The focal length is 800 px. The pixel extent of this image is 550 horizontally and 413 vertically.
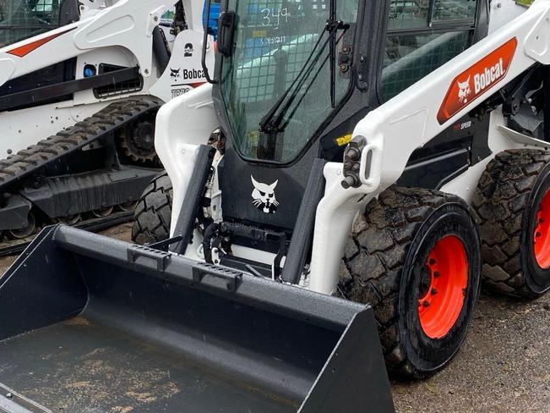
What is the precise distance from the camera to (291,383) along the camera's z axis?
3256 mm

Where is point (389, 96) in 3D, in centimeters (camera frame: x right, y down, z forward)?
(53, -51, 370)

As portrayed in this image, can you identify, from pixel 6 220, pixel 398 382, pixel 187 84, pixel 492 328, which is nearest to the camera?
pixel 398 382

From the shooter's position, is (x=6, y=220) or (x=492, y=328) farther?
(x=6, y=220)

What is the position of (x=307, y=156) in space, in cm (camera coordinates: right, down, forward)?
(15, -23, 370)

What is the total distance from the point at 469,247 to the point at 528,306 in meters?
1.05

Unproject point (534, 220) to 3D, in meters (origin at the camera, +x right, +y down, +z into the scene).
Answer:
(1.42, 0.08, 4.37)

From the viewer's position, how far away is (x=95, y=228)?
652 centimetres

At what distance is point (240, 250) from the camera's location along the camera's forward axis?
3990 millimetres

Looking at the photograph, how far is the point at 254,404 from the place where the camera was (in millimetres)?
3194

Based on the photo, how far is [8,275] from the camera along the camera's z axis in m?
3.87

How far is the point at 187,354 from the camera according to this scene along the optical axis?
3591mm

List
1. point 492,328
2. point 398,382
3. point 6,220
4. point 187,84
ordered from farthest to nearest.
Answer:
point 187,84 → point 6,220 → point 492,328 → point 398,382

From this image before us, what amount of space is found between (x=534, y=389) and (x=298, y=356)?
1184 millimetres

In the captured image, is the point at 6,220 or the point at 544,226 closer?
the point at 544,226

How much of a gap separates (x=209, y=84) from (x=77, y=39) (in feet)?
9.12

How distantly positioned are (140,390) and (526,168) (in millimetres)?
2444

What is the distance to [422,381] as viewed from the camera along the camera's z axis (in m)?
3.68

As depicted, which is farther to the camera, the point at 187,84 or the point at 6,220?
the point at 187,84

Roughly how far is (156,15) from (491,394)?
476cm

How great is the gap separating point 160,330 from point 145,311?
0.46 ft

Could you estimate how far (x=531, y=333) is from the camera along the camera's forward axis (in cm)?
427

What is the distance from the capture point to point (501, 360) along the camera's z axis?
394 cm
